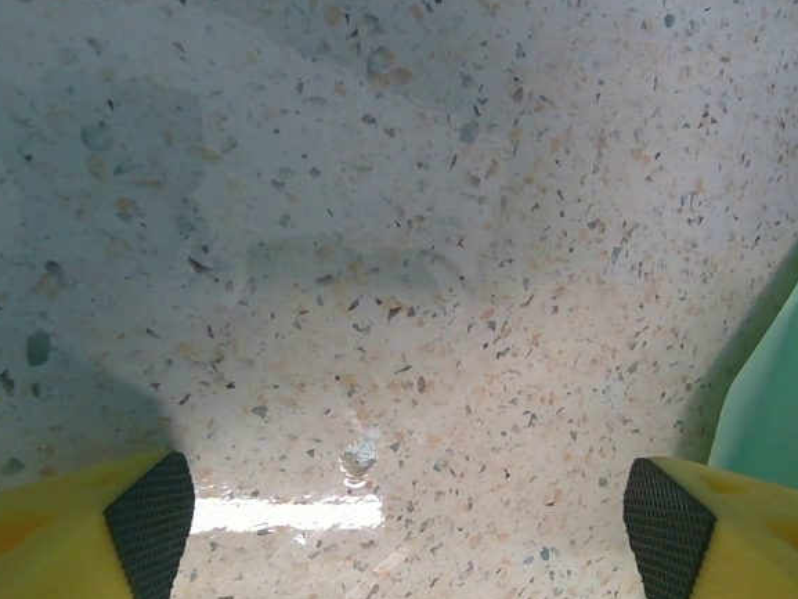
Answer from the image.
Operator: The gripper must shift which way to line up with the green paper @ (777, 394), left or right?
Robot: Right
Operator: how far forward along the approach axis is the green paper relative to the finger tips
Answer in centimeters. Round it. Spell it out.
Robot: Seven centimetres
